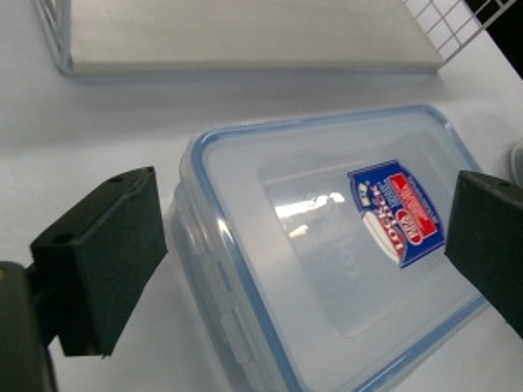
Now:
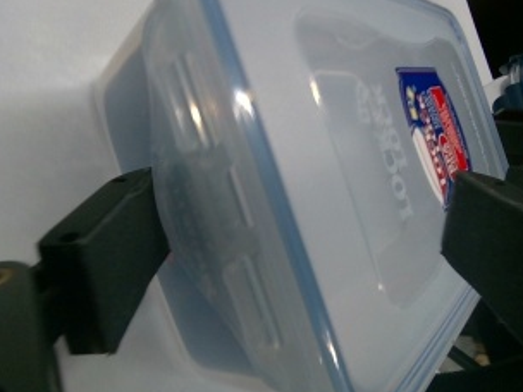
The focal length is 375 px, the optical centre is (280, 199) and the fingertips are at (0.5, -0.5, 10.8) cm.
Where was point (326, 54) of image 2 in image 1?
[282, 182]
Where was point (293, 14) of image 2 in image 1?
[256, 165]
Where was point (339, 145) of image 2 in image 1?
[293, 237]
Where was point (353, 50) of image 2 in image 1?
[308, 171]
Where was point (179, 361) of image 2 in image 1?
out of view
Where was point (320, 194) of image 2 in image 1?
[276, 270]
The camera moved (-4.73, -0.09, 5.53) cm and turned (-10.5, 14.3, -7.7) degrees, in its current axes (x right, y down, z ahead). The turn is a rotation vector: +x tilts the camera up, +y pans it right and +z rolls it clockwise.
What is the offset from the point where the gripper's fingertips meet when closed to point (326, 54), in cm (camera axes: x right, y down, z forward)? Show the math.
Same point in image 1: (282, 182)
Lens distortion: small
Corrected for the turn = (282, 182) rotated by (10.5, -14.3, 7.7) degrees = (193, 104)
Parallax in x = 193 - 326 = -133 px
Pixels from centre = 193 - 280 = -87 px
Depth = (focal length * move right - pixels from centre * move ahead) / parallax = (375 * (-4.73) - (-87) * 5.53) / (-133) = (-1773.75 - (-481.11)) / (-133) = -1292.64 / (-133) = 9.7 cm
Right of the camera = (x - centre x) * depth / focal length = (326 - 280) * 9.7 / 375 = 1.2 cm
Down from the camera = (y - centre y) * depth / focal length = (54 - 199) * 9.7 / 375 = -3.8 cm
Offset = (right, down, depth) - fingertips = (1.2, -3.8, 9.7) - (0.5, -0.5, 10.8) = (0.7, -3.3, -1.1) cm
Would closing now pinch that exact spot? no
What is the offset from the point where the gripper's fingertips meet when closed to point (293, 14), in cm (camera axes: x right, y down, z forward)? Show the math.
Same point in image 1: (256, 165)
Lens distortion: small
Corrected for the turn = (256, 165) rotated by (10.5, -14.3, 7.7) degrees = (166, 80)
Parallax in x = 166 - 293 = -127 px
Pixels from centre = 166 - 280 = -114 px
Depth = (focal length * move right - pixels from centre * move ahead) / parallax = (375 * (-4.73) - (-114) * 5.53) / (-127) = (-1773.75 - (-630.42)) / (-127) = -1143.33 / (-127) = 9.0 cm
Right of the camera = (x - centre x) * depth / focal length = (293 - 280) * 9.0 / 375 = 0.3 cm
Down from the camera = (y - centre y) * depth / focal length = (14 - 199) * 9.0 / 375 = -4.4 cm
Offset = (right, down, depth) - fingertips = (0.3, -4.4, 9.0) - (0.5, -0.5, 10.8) = (-0.2, -3.9, -1.8) cm
Would closing now pinch that exact spot? no
